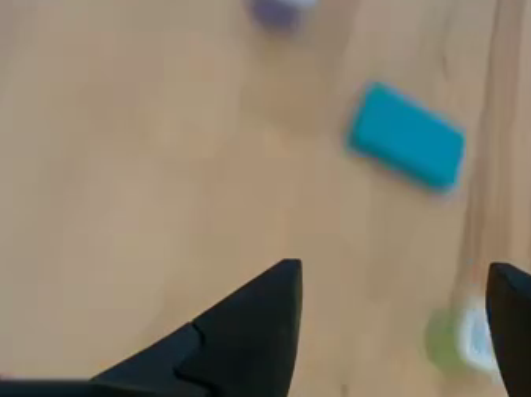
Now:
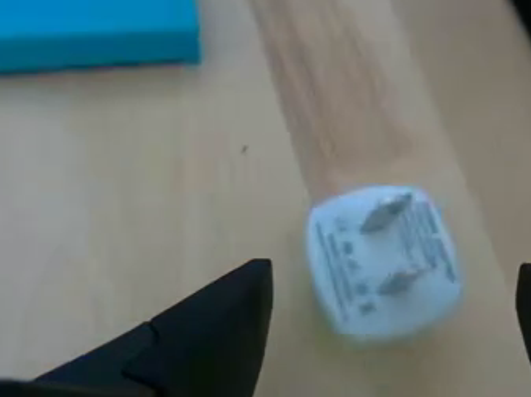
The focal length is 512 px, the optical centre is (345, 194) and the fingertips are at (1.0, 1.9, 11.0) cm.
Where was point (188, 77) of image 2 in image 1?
[429, 202]
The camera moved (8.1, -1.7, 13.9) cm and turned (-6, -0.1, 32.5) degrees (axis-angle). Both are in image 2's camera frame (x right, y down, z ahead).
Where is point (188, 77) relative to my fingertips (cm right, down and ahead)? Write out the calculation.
In image 1: (429, 202)
Lens distortion: small
With the camera's turn undone = (429, 202) rotated by (6, 0.1, -32.5) degrees = (407, 104)
Shift in x = 407 - 188 = 219 px
Pixels from centre = 407 - 345 = 62 px
Depth = (focal length × move right - pixels from centre × move ahead) / shift = (512 × 8.1 - 62 × 13.9) / 219 = (4147.2 - 861.8) / 219 = 3285.4 / 219 = 15.0 cm
Right of the camera = (x - centre x) × depth / focal length = (188 - 345) × 15.0 / 512 = -4.6 cm
Down from the camera = (y - centre y) × depth / focal length = (77 - 194) × 15.0 / 512 = -3.4 cm
From the fingertips = (right, down, depth) - fingertips = (-4.6, -3.4, 15.0) - (1.0, 1.9, 11.0) = (-5.6, -5.3, 4.0) cm
Would the fingertips close on that exact spot? no
